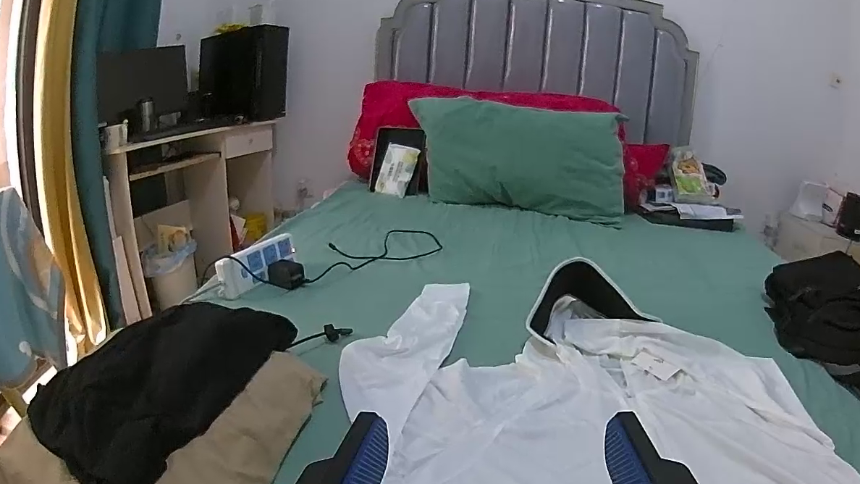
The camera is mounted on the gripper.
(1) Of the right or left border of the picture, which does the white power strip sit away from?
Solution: right
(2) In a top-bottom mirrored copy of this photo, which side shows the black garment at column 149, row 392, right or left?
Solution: left
